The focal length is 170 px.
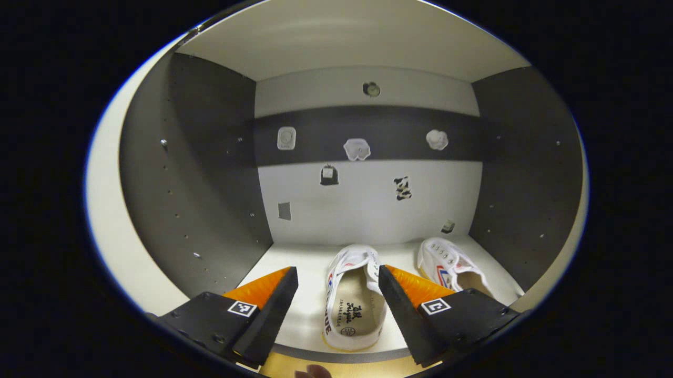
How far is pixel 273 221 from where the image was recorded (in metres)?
0.356

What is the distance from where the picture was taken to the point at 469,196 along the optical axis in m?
0.290

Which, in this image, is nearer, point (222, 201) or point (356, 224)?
point (222, 201)

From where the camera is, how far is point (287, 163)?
12.25 inches

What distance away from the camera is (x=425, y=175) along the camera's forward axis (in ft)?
0.955

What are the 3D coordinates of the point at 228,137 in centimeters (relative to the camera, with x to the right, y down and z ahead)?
(-17.8, -10.1, 22.7)

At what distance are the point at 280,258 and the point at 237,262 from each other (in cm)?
10.0

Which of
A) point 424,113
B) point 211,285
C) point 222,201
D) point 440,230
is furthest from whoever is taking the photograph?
point 440,230

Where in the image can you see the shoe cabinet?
[294,252]

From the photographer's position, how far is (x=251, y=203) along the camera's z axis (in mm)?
302

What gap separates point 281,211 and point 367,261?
0.221 meters

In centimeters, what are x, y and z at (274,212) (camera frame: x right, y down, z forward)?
(-13.5, 5.5, 34.9)

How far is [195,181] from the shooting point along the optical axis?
0.163 metres

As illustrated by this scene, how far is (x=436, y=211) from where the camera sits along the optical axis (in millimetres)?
311

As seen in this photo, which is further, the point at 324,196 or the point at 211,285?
the point at 324,196

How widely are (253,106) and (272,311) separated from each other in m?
0.376

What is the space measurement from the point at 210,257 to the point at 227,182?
13.7 cm

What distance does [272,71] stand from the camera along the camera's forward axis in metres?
0.242
